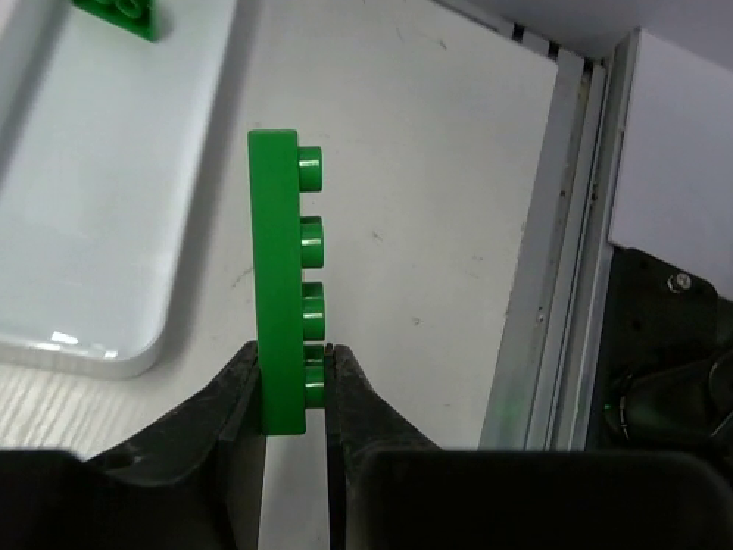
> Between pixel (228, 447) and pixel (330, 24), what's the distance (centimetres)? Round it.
33 centimetres.
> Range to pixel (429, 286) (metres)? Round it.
0.32 metres.
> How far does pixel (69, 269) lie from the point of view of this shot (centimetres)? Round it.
25 centimetres.
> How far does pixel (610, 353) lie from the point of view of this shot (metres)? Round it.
0.33 metres.
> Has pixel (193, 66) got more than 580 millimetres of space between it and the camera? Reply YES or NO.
NO.
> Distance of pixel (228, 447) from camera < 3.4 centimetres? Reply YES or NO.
NO.
